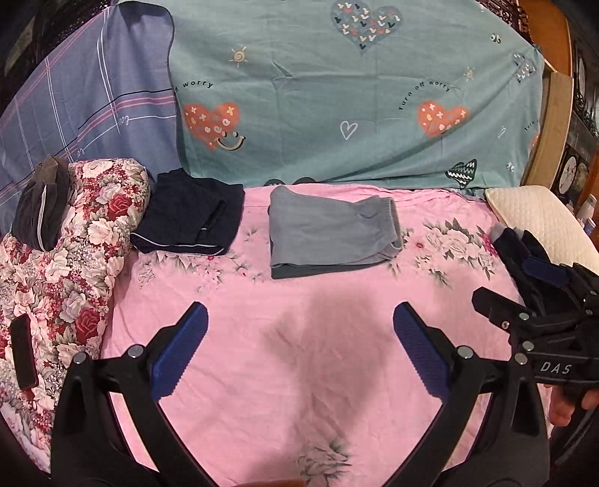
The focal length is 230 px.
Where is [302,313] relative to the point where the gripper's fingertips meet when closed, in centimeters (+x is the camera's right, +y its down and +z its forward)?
(0.5, 8.9, 23.9)

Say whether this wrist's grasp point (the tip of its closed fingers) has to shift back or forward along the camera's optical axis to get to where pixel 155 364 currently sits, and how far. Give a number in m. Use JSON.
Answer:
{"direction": "back", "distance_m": 0.070}

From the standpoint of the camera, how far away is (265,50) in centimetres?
36.5

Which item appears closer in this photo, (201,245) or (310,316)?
(310,316)

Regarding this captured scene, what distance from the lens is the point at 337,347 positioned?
0.324 m

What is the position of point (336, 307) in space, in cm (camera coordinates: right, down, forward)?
(6.3, 11.6, 37.6)

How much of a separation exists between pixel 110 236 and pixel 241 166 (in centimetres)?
37.4

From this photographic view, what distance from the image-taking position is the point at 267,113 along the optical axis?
1.555 ft

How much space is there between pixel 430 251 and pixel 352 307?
232 millimetres

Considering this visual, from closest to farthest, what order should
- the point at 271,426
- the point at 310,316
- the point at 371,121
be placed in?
the point at 271,426
the point at 310,316
the point at 371,121

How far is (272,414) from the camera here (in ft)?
0.810

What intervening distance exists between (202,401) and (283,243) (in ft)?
1.025

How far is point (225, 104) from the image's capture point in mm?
448

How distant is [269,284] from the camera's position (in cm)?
40.9

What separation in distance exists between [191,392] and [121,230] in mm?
362

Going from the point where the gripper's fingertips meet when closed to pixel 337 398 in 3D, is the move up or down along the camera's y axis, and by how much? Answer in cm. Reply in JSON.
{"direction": "down", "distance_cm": 18.8}

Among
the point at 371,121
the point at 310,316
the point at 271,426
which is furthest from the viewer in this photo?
the point at 371,121

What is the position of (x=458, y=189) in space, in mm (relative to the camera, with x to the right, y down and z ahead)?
(499, -155, 589)

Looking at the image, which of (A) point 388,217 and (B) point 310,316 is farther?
(A) point 388,217

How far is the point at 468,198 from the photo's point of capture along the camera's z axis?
588 millimetres

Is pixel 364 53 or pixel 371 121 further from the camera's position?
pixel 371 121

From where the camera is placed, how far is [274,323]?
35.7 cm

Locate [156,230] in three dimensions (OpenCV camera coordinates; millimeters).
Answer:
(-322, -19, 449)

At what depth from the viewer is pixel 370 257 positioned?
0.420 meters

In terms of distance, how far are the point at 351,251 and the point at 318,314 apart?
0.132 meters

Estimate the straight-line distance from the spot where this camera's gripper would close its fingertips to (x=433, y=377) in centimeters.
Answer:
8.5

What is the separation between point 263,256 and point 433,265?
357mm
